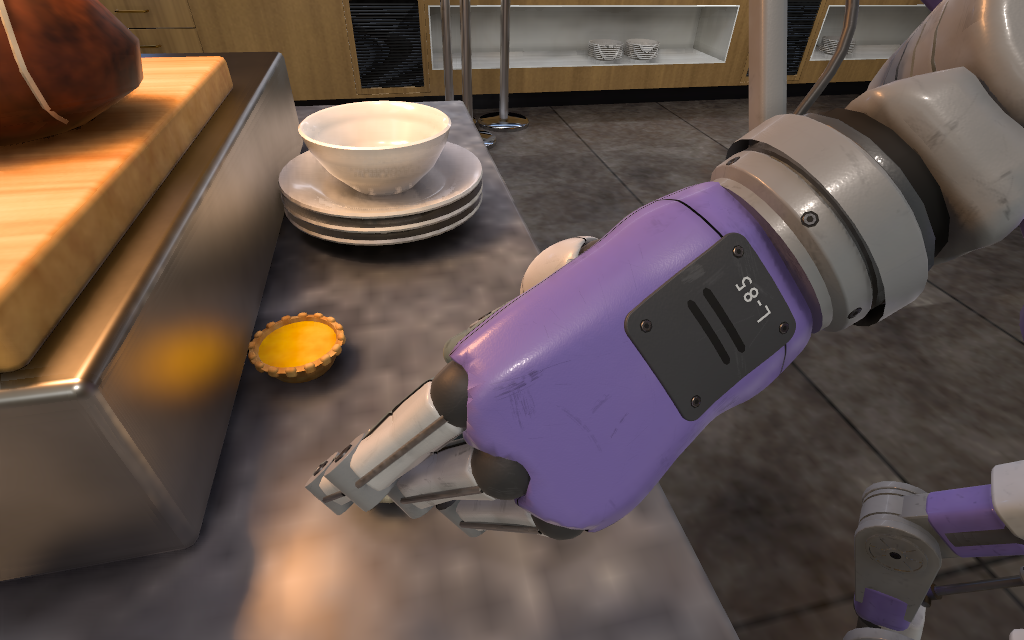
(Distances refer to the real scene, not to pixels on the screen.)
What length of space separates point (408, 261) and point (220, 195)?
14.2 cm

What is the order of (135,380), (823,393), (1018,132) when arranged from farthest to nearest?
1. (823,393)
2. (135,380)
3. (1018,132)

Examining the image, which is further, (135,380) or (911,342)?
(911,342)

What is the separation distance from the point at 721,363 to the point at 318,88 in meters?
3.471

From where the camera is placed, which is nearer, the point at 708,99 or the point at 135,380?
the point at 135,380

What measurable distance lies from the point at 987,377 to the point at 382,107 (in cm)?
189.0

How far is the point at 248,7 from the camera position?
2.757 meters

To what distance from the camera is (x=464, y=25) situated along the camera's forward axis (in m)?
2.570

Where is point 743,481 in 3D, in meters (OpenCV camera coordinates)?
(0.548, 0.382, 1.213)

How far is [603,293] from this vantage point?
0.126m

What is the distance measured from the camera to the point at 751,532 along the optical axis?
43.77 inches

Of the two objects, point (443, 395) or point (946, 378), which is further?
point (946, 378)

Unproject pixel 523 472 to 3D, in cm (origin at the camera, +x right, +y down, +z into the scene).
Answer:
(0.3, 3.6, 12.3)

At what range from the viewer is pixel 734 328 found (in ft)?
0.427

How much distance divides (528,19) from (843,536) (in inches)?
138.19

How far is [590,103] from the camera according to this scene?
3616mm

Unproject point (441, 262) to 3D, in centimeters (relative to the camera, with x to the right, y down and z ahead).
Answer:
(-5.6, -4.6, 40.6)

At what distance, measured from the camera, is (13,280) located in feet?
0.530

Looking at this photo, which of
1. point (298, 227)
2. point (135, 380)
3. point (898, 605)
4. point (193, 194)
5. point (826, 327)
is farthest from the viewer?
point (898, 605)

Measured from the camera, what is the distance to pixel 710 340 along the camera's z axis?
0.424 ft

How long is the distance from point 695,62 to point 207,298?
3906mm

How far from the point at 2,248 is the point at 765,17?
0.255m

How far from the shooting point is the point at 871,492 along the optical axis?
65.3 cm
